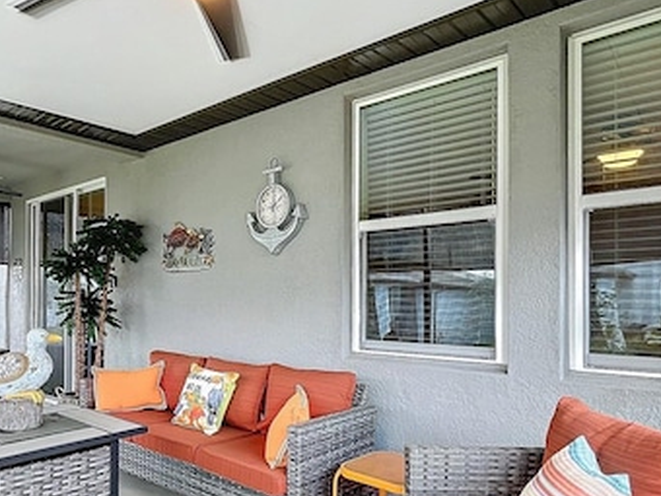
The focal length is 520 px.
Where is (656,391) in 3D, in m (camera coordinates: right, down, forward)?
(1.48, 0.69, 2.67)

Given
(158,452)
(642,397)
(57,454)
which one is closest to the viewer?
(57,454)

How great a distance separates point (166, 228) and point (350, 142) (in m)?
2.07

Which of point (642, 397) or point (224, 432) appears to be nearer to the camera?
point (642, 397)

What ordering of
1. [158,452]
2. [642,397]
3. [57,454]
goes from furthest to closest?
[158,452] > [642,397] > [57,454]

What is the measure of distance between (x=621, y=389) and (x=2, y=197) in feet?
23.5

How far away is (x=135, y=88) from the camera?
3.78 m

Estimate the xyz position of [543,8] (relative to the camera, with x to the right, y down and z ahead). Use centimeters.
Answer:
(106, -122, 310)

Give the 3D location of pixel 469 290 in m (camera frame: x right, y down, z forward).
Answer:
(0.79, 0.28, 3.31)

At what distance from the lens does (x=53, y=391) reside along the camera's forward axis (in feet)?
19.6

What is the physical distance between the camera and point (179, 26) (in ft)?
9.72

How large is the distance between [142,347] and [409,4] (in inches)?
149

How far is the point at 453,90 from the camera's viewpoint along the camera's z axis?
3530mm

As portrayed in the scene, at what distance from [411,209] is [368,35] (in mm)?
1075

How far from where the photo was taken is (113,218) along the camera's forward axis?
4.97 meters

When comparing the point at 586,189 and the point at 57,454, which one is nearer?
the point at 57,454

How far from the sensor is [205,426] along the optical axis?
127 inches

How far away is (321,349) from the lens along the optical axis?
3.73 metres

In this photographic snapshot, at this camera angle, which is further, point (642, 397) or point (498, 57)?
point (498, 57)

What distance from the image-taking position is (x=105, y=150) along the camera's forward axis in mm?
4989

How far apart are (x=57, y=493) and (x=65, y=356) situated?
4355mm

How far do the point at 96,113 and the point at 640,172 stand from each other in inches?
148

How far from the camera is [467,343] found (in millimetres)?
3272
